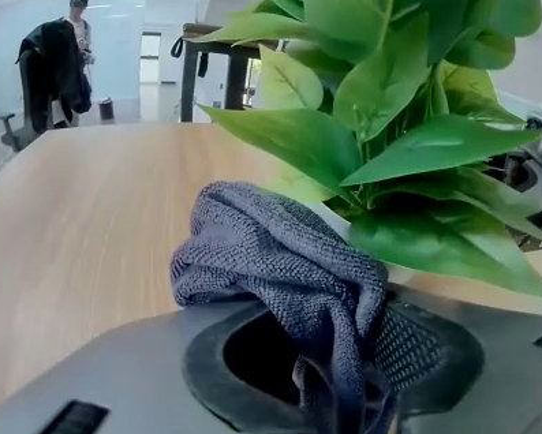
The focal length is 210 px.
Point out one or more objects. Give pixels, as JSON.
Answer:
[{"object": "grey knitted cloth", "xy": [284, 253]}]

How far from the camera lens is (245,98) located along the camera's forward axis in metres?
0.644

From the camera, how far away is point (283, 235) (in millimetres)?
91

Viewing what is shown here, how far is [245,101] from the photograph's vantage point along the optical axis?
645 millimetres

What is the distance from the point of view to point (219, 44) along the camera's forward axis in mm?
495

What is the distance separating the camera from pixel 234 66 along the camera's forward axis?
554 mm
